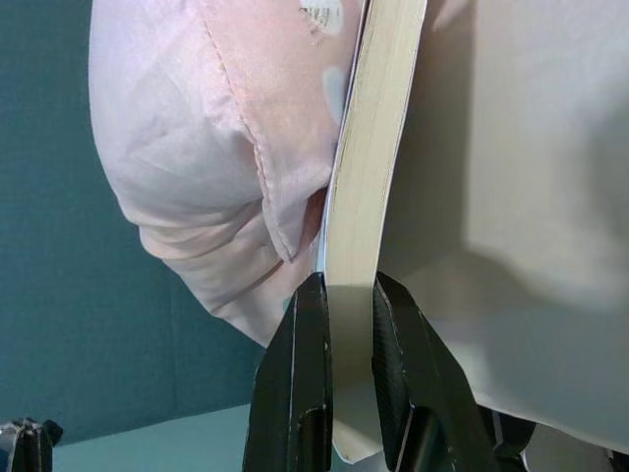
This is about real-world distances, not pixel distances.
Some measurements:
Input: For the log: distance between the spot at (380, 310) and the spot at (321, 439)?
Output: 0.031 m
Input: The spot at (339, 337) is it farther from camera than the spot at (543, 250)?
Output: no
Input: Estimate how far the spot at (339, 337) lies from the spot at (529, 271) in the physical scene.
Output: 0.069 m
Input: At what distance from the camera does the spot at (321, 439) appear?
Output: 0.067 m
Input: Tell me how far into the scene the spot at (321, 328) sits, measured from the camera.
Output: 0.078 m
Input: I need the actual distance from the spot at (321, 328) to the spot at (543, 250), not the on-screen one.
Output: 0.080 m
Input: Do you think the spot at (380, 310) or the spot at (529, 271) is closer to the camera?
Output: the spot at (380, 310)
